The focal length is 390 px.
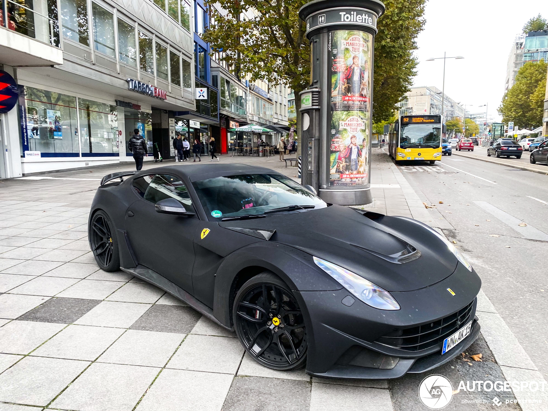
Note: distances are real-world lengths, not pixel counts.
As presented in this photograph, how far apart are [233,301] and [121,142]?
21627mm

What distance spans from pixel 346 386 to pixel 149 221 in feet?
7.32

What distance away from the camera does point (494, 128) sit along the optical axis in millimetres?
79812

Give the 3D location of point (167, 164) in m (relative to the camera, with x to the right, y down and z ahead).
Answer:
(-6.44, -2.48, 23.25)

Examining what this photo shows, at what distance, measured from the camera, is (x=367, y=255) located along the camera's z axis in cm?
251

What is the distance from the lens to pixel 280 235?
8.78 feet

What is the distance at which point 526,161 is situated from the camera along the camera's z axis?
27.1 meters

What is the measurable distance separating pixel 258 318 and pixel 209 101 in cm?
3193

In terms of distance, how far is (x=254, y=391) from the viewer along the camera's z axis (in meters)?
2.27

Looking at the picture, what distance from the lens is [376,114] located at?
35.0 m

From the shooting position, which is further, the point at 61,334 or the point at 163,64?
the point at 163,64

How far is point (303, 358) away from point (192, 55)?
29.3 metres

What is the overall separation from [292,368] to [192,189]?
5.51ft

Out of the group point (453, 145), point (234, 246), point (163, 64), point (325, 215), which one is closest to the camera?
point (234, 246)

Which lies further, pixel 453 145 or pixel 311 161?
pixel 453 145

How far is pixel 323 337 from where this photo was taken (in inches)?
85.2

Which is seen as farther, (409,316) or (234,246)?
(234,246)

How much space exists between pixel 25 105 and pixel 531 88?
72628mm

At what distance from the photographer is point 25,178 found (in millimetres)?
13875

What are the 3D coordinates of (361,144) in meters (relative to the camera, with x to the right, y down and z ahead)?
(2.01, -1.39, 8.83)

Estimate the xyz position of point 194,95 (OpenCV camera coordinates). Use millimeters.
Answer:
(-5897, -8200, 28719)

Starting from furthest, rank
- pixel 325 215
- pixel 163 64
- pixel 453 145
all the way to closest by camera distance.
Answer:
pixel 453 145
pixel 163 64
pixel 325 215

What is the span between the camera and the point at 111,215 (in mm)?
4070
